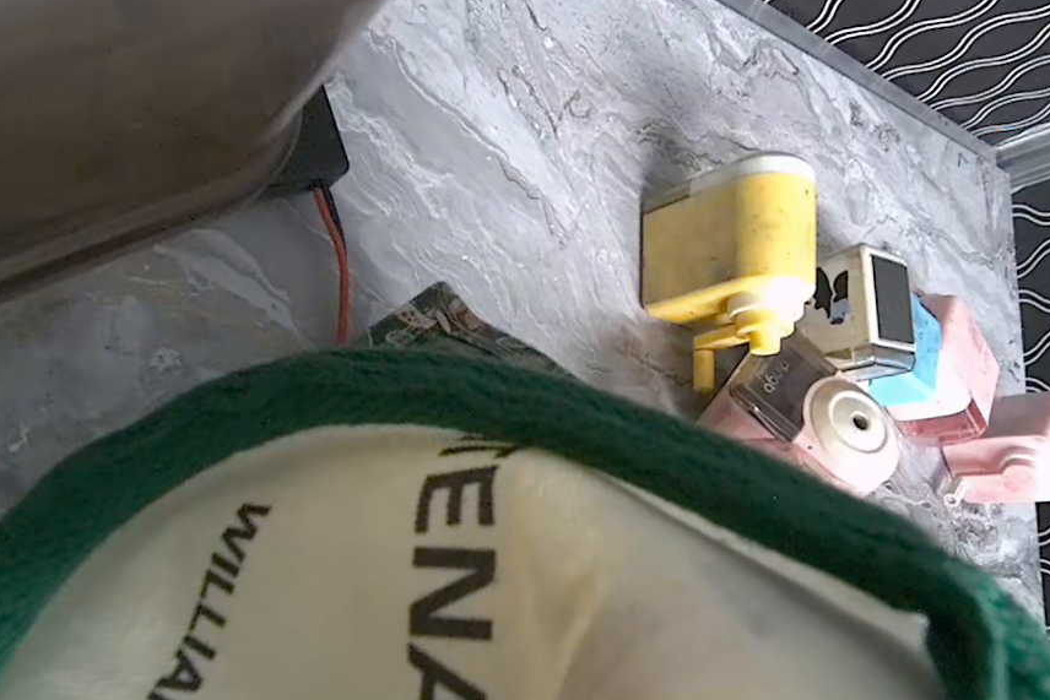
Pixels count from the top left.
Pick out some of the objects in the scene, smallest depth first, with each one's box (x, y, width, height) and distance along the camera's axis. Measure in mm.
1. yellow bottle: [642, 153, 174, 241], 394 mm
2. small white box: [797, 245, 119, 134], 425 mm

